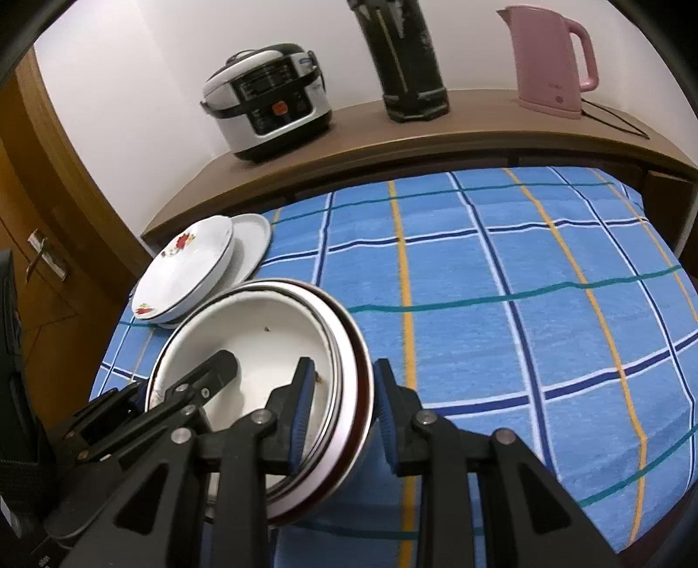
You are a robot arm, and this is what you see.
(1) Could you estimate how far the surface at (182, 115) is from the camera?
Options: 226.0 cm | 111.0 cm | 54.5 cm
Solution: 54.5 cm
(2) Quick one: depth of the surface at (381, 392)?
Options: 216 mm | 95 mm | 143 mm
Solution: 95 mm
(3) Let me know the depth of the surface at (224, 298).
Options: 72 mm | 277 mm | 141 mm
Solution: 141 mm
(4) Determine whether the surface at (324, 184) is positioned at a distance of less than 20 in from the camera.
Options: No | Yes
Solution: Yes
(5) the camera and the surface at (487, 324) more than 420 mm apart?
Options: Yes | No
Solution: No
